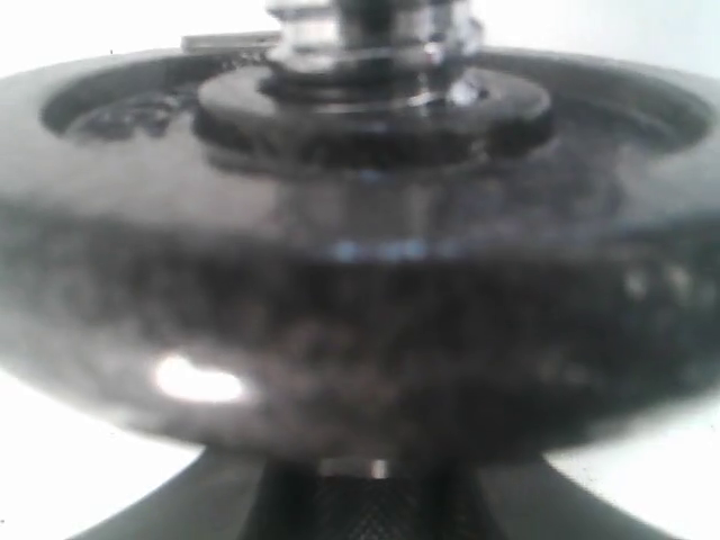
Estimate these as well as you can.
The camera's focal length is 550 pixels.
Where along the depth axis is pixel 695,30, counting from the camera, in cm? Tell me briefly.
From the viewpoint of this photo, pixel 695,30 is 19.2cm away.
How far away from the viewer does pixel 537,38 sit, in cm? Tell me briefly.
Pixel 537,38 has a depth from the camera of 19.9cm.
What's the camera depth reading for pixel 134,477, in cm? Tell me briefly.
The image puts pixel 134,477 at a depth of 20.4cm.
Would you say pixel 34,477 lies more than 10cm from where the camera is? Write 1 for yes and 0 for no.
1
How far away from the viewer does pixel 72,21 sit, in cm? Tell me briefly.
The range from the camera to pixel 72,21 is 22.2cm.
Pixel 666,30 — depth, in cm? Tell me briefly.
The estimated depth of pixel 666,30 from the camera is 19.3cm.
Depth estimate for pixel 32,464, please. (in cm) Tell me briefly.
The camera is separated from pixel 32,464 by 20.9cm.
